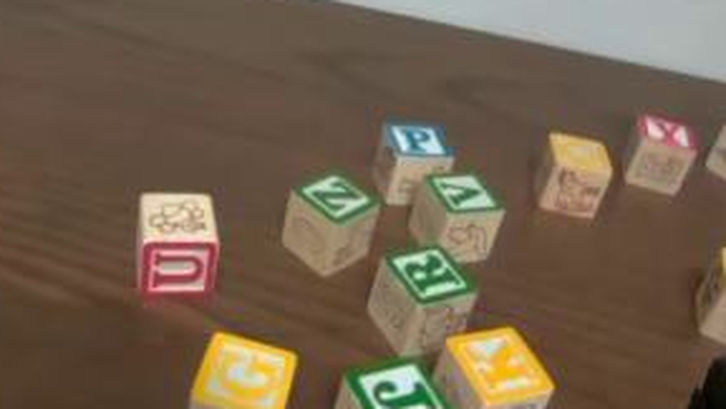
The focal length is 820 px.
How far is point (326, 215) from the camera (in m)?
0.35
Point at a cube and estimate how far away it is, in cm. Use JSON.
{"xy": [495, 382], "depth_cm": 28.4}
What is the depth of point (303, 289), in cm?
35.1
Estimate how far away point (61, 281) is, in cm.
33.2
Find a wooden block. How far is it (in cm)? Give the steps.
Position in the image: (331, 208)
Opposite edges: (302, 262), (354, 184)
Apparent size = √((354 - 302)² + (262 - 184)²) = 94 px
Actual size ≈ 4.1 cm
Depth = focal length × actual size / apparent size = 820 × 4.1 / 94 = 35.8 cm
